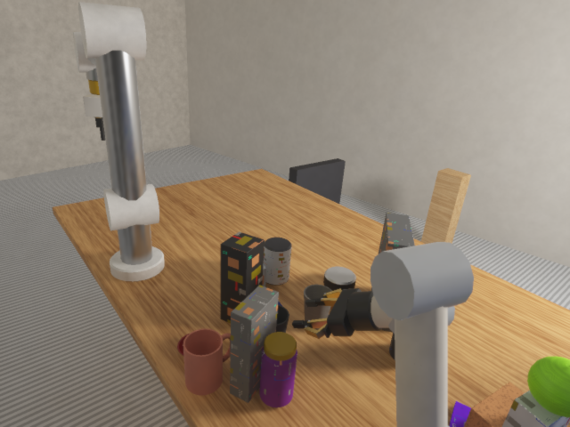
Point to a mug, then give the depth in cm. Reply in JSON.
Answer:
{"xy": [204, 366], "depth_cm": 66.4}

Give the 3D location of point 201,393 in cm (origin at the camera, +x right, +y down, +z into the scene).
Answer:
(-15.0, 32.5, 68.9)

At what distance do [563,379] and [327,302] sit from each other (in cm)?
38.8

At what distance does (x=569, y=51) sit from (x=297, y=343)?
2.515 metres

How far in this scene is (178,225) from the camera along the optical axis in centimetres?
129.4

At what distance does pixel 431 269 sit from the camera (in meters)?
0.406

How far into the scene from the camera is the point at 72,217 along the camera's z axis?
4.250 ft

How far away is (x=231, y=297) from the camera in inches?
32.97

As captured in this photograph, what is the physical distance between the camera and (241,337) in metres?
0.630

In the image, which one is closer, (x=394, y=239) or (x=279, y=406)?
(x=279, y=406)

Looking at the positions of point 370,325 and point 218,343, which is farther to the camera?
point 218,343

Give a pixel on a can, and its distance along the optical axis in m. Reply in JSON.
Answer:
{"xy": [339, 278], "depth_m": 1.002}

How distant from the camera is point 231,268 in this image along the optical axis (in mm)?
807

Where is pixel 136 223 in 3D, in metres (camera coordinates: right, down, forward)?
(-0.369, 0.025, 0.950)

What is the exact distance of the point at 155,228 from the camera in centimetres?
126.5

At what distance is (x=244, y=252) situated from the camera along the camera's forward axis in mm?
774

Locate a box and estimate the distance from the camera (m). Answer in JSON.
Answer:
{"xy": [240, 270], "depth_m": 0.797}

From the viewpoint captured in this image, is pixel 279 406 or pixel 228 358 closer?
pixel 279 406

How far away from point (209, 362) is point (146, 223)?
17.42 inches

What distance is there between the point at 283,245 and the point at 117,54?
0.573m
